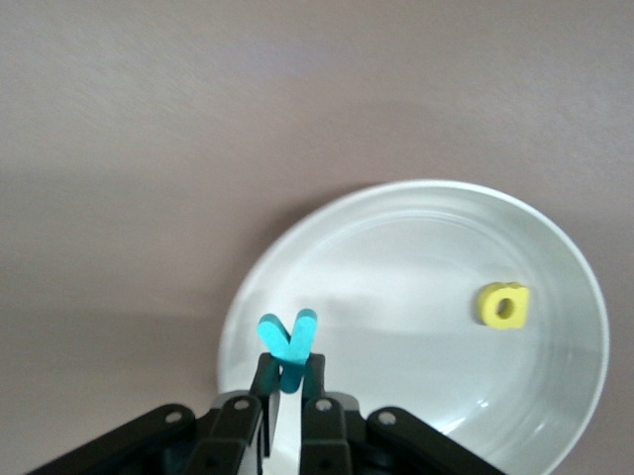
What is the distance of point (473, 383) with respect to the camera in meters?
0.222

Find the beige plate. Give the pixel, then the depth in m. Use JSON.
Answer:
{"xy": [556, 396], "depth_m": 0.213}

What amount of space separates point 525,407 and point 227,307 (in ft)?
0.591

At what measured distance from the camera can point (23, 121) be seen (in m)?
0.183

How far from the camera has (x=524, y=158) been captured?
0.654ft

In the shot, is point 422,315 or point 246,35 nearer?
point 246,35

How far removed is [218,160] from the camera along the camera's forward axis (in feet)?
0.629

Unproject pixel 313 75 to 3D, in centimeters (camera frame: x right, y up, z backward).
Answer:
(-0.3, 7.9, -18.5)

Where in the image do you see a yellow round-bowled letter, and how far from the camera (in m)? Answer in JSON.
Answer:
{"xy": [502, 304], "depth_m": 0.210}

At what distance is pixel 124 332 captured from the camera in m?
0.209

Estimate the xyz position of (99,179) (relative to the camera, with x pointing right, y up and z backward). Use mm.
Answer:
(-110, 30, -191)

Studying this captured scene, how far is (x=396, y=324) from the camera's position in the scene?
0.692 ft

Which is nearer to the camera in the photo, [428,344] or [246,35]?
[246,35]

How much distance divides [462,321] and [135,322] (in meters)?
0.180

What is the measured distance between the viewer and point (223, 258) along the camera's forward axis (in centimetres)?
20.2

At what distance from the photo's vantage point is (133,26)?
0.580 ft

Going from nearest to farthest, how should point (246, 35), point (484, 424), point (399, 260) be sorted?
point (246, 35) < point (399, 260) < point (484, 424)

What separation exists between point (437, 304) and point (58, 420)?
225mm

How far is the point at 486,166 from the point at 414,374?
0.122 metres
